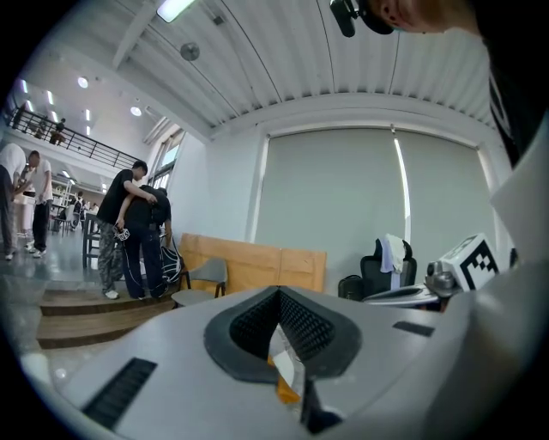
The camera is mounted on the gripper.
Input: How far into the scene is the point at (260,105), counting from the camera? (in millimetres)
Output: roughly 1522 millimetres
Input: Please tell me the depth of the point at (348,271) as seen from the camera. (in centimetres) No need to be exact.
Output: roughly 117 centimetres
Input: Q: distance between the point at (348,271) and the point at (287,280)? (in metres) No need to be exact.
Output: roughly 0.63 metres
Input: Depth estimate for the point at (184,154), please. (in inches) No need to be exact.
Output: roughly 95 inches
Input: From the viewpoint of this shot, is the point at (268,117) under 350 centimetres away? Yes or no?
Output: yes
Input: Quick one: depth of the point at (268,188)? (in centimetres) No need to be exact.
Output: roughly 162 centimetres
